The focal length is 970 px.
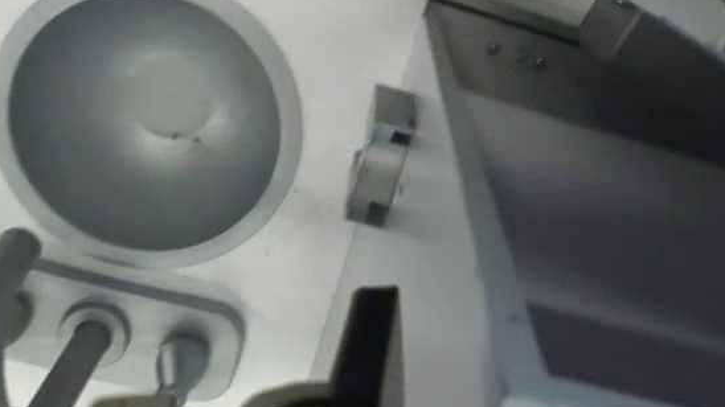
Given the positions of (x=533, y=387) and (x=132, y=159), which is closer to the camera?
(x=533, y=387)

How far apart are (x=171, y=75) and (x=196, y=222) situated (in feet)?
0.282

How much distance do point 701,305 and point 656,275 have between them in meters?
0.015

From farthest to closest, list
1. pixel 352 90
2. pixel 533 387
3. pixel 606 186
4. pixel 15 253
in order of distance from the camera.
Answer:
pixel 352 90 > pixel 15 253 > pixel 606 186 > pixel 533 387

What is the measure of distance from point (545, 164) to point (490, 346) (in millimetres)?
111

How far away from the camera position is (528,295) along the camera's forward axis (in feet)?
0.603

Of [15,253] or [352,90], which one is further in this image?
[352,90]

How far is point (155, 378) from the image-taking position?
1.936 feet

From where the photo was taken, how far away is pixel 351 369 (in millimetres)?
129

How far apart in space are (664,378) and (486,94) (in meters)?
0.188

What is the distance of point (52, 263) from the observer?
584mm

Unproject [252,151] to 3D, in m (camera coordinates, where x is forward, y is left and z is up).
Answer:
(0.577, 0.062, 0.030)

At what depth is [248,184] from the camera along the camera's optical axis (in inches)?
22.82

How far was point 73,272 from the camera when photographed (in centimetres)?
58.1

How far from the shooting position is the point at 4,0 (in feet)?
1.783

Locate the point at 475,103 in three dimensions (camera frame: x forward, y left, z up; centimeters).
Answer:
(31.9, -3.8, 3.3)

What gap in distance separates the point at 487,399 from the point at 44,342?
0.468 metres

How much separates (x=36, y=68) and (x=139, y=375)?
0.184 metres

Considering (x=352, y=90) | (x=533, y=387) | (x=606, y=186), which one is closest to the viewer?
(x=533, y=387)

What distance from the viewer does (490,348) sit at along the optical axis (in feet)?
0.552

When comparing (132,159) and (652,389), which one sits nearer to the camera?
(652,389)

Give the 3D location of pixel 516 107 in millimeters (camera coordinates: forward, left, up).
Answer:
(329, -53, 33)

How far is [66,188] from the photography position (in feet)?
1.880
